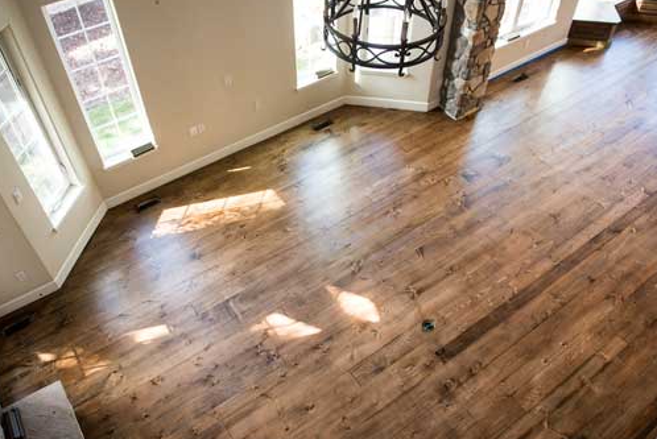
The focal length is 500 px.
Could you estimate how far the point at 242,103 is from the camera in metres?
6.15

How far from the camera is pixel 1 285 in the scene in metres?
4.59

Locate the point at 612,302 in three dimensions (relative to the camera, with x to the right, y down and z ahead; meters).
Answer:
(2.67, 0.78, 4.87)

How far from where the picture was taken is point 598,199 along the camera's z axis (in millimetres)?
5815

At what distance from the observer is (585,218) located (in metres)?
5.62

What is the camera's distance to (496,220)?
5.62 meters

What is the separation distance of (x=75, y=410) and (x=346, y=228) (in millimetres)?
3100

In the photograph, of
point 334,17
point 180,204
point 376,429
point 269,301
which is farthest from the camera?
point 180,204

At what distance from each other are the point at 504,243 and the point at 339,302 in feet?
6.29

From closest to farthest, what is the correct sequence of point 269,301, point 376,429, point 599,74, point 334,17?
point 334,17
point 376,429
point 269,301
point 599,74

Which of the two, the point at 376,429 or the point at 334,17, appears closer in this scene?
the point at 334,17

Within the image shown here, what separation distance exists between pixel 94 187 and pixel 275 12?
2.90 m

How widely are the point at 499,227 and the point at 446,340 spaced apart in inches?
63.4

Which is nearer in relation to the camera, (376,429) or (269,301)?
(376,429)

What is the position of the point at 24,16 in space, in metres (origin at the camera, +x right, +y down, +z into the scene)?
(-2.69, -1.80, 4.24)

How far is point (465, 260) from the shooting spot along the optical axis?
5234mm

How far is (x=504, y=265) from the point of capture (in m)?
5.18

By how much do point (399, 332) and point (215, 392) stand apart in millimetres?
1713

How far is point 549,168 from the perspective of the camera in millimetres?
6213

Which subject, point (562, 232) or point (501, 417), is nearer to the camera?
point (501, 417)

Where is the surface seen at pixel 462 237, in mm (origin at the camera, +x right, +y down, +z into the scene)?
(1434, 196, 5450)

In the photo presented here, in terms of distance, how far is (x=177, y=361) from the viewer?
445cm

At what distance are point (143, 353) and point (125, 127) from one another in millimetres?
2566
